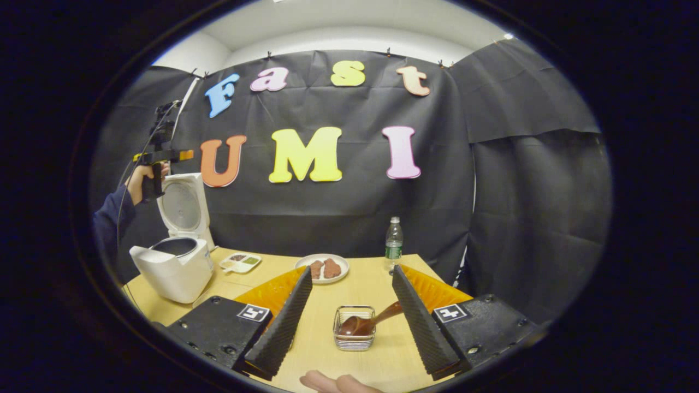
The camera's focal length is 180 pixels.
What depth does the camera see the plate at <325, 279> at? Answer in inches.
20.1
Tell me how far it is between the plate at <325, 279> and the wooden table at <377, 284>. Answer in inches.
6.8
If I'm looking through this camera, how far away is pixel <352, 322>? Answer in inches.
10.7
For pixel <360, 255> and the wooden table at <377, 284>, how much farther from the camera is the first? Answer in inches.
12.7
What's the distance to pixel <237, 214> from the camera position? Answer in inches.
29.6
